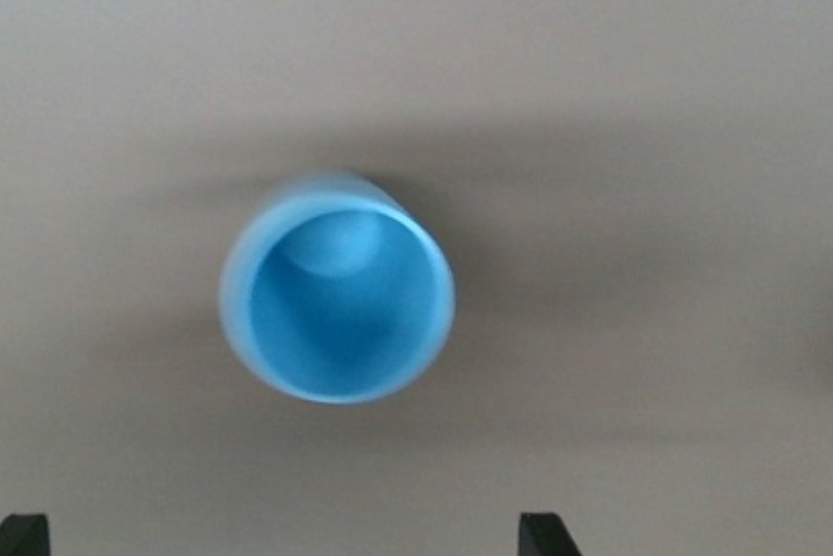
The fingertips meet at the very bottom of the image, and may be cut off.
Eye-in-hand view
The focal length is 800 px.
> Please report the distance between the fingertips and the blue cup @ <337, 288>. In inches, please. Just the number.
9.0
